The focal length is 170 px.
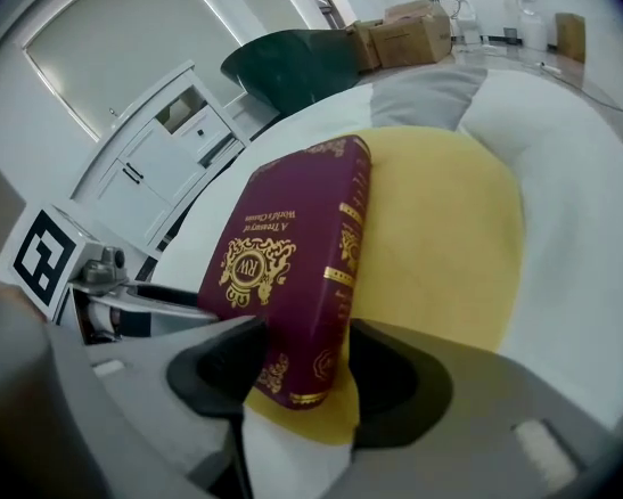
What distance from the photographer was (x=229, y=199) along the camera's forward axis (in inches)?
14.66

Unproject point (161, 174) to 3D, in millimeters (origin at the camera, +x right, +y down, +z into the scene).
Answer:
(-811, -391, 700)

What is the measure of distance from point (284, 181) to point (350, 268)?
0.372 feet

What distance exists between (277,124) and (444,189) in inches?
22.04

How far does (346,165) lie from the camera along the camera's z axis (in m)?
0.133

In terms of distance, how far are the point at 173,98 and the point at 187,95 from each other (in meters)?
0.108

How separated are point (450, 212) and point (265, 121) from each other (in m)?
1.716

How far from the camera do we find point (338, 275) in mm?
110

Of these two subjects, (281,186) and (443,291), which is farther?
(281,186)

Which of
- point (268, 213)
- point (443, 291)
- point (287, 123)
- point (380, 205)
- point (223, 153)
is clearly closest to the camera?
point (443, 291)

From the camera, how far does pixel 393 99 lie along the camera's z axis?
251mm

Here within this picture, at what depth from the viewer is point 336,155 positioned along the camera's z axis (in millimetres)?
144

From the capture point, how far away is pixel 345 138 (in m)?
0.147

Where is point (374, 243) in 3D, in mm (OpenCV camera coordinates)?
(47, -4, 126)

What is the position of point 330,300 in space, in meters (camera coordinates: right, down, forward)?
(0.012, 0.031, 0.105)

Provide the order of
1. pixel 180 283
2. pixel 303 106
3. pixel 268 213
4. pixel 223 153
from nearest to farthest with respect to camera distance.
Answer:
pixel 268 213
pixel 180 283
pixel 223 153
pixel 303 106

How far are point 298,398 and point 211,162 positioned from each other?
1146 millimetres

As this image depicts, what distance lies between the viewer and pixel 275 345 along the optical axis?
0.350 ft

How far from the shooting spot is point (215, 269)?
0.175 metres

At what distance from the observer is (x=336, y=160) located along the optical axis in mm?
142

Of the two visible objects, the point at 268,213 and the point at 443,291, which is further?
the point at 268,213

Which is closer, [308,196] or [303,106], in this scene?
[308,196]

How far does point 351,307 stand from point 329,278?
0.028m
